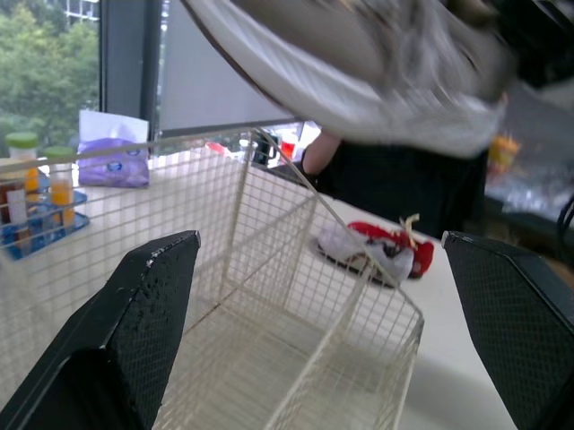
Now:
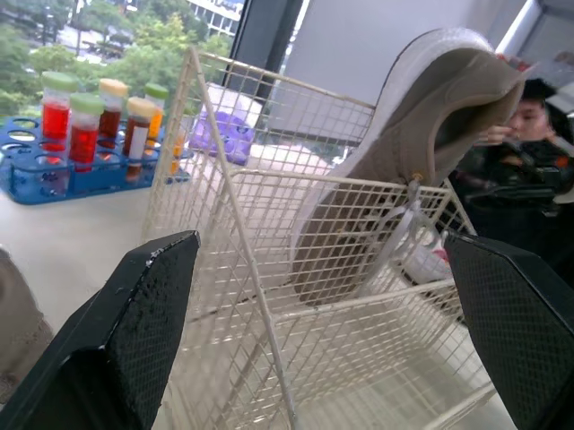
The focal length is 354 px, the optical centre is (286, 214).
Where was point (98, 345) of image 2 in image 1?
on the gripper
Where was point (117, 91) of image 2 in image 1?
out of view
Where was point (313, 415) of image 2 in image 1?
out of view
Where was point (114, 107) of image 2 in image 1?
out of view
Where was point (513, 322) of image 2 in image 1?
on the gripper
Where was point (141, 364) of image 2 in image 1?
on the gripper
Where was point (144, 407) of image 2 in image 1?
on the gripper
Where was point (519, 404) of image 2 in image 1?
on the gripper
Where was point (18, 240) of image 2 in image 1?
out of view
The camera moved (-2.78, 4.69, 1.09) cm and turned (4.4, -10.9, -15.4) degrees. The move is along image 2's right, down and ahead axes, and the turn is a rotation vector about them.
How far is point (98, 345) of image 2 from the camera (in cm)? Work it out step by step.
In image 1: it moves with the camera, so can't triangulate
Depth by eye ≈ 5.4 cm
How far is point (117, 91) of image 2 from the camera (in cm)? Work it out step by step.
In image 1: out of view, so can't triangulate
Depth by eye ≈ 42.9 cm
